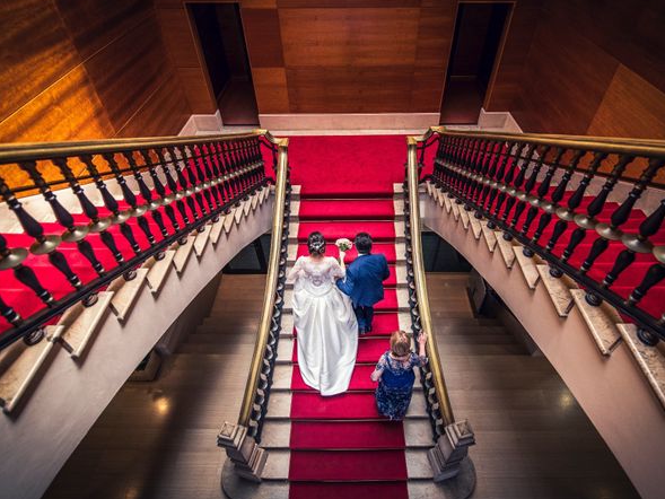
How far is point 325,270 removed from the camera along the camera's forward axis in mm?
3112

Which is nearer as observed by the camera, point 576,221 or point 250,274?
point 576,221

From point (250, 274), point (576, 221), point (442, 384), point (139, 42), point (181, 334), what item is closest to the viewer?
point (576, 221)

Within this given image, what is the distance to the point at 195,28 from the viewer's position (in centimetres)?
583

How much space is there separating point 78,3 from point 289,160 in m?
3.13

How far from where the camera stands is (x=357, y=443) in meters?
3.36

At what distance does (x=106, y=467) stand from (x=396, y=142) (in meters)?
6.46

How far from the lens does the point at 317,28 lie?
5637 millimetres

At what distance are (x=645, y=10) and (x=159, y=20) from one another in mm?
6439

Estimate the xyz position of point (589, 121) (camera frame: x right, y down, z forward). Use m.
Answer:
(3.27, -1.62, 4.28)

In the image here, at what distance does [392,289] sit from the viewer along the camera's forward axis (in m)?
4.27

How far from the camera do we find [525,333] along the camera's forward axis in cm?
574

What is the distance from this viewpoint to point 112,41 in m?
4.43

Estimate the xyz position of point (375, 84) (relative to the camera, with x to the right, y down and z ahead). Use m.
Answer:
(0.78, -2.98, 6.20)

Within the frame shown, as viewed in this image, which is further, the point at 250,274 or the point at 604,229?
the point at 250,274

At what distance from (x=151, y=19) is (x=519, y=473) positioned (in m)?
7.99

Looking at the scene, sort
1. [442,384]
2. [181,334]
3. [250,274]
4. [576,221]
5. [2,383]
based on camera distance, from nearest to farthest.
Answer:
1. [2,383]
2. [576,221]
3. [442,384]
4. [181,334]
5. [250,274]

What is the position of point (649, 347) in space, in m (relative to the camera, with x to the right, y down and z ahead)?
(1.52, 0.47, 1.60)

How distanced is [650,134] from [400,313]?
316cm

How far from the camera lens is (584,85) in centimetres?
437

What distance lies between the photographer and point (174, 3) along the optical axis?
18.0 ft

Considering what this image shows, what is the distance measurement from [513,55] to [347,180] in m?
3.60

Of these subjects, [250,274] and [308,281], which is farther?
[250,274]
